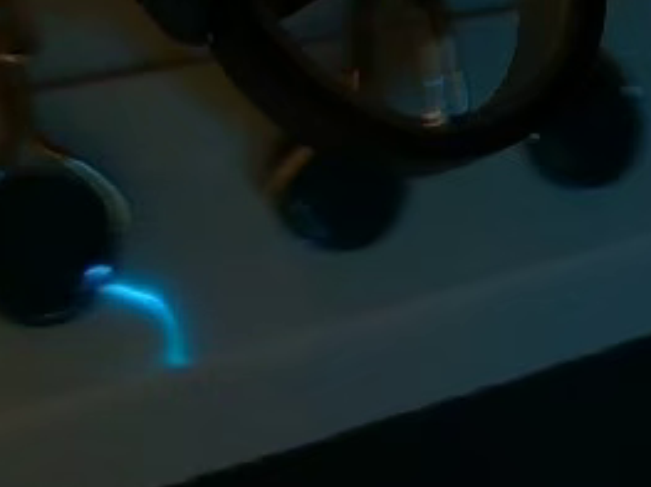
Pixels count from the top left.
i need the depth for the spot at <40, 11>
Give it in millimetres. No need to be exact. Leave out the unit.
111
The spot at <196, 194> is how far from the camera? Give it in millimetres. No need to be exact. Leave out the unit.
124
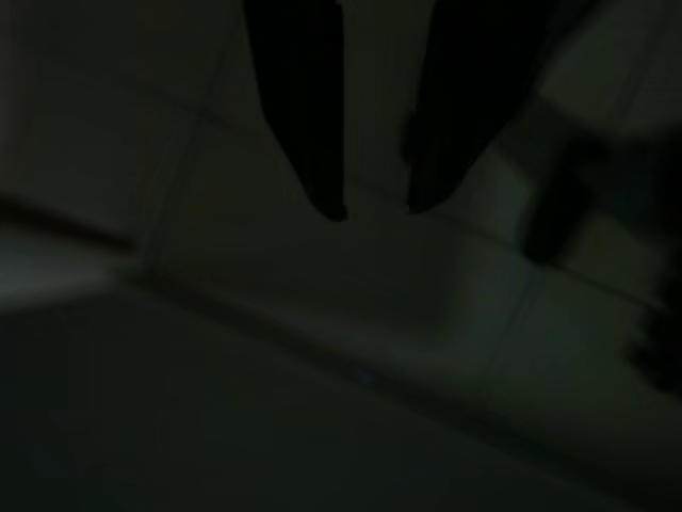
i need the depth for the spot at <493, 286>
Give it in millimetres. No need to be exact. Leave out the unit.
647
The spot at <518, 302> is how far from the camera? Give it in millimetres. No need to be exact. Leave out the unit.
646
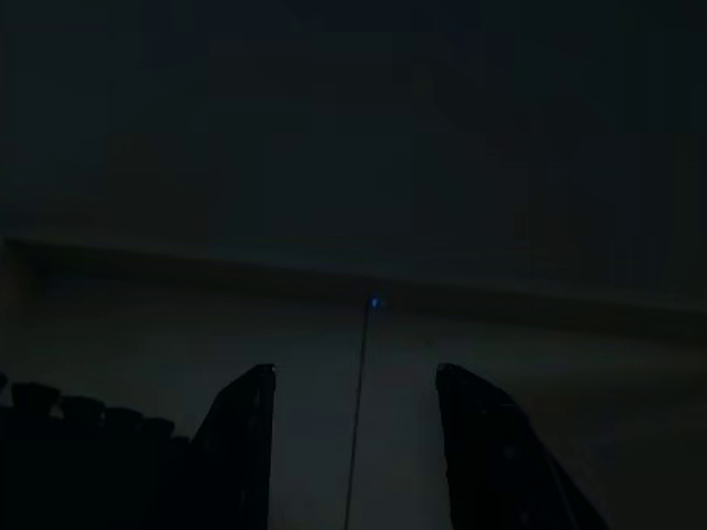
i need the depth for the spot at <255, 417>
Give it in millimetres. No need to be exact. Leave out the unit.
88
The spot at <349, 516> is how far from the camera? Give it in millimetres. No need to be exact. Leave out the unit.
637
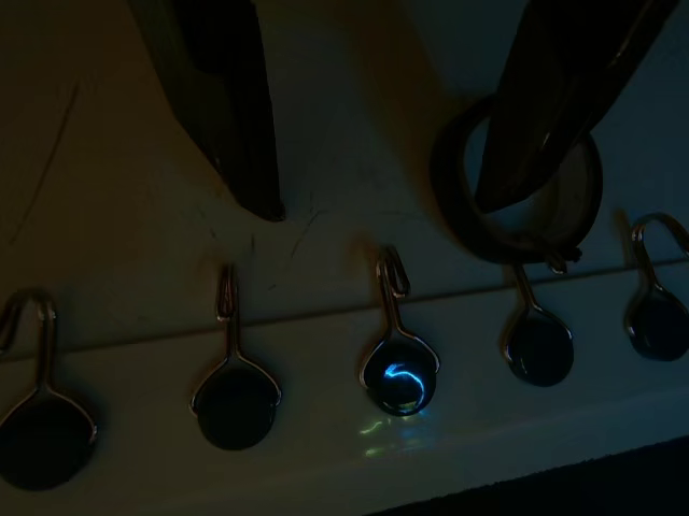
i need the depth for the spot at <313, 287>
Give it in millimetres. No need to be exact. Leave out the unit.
110
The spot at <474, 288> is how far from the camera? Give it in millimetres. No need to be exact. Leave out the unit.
111
